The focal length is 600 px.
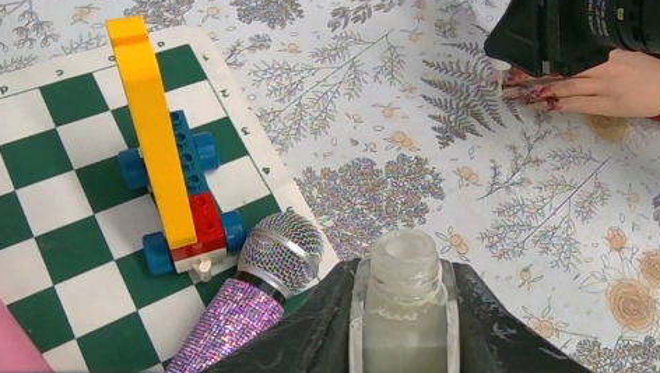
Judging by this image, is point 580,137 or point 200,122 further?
point 580,137

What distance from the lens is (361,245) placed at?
0.432 metres

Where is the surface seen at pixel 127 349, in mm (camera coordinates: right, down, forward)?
(-121, 99, 381)

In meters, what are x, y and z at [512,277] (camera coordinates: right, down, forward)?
(0.136, 0.068, 0.432)

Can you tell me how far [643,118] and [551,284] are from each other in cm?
20.4

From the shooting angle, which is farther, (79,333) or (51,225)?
(51,225)

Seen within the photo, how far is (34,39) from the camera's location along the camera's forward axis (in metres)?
0.482

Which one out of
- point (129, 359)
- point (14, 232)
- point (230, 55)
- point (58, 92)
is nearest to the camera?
point (129, 359)

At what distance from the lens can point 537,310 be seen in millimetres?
422

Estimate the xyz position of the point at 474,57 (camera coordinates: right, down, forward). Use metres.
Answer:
(0.131, -0.115, 0.530)

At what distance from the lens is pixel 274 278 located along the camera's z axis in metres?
0.370

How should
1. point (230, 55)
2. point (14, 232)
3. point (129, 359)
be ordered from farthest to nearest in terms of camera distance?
point (230, 55)
point (14, 232)
point (129, 359)

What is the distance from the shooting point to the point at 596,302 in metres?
0.430

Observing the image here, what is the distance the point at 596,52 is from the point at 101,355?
15.00 inches

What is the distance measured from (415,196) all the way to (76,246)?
23.4 cm

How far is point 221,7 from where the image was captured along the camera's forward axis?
52.0 cm

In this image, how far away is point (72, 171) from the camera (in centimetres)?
43.3

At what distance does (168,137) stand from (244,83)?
0.192m

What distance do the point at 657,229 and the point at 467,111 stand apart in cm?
18.8

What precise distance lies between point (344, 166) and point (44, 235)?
20.5cm

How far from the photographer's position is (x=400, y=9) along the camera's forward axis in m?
0.546

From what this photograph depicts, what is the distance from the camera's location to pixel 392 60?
0.516 meters
